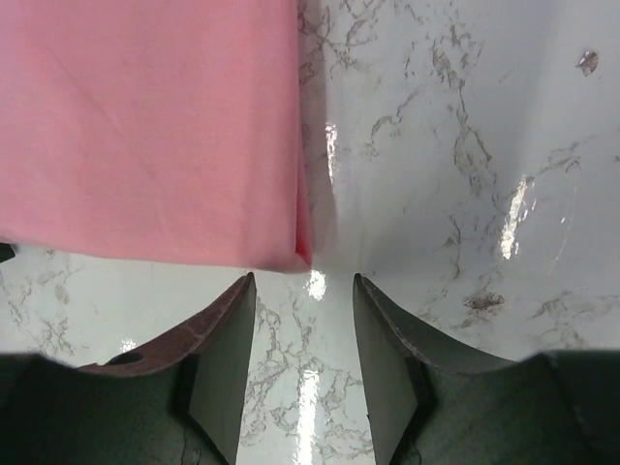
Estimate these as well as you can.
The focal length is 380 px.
Input: How far is the pink t-shirt @ (145, 126) from the surface at (242, 342)? Round it. (Use can't see it if it's out of view.)
Output: 4 in
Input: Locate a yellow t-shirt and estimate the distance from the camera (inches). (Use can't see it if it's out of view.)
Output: can't see it
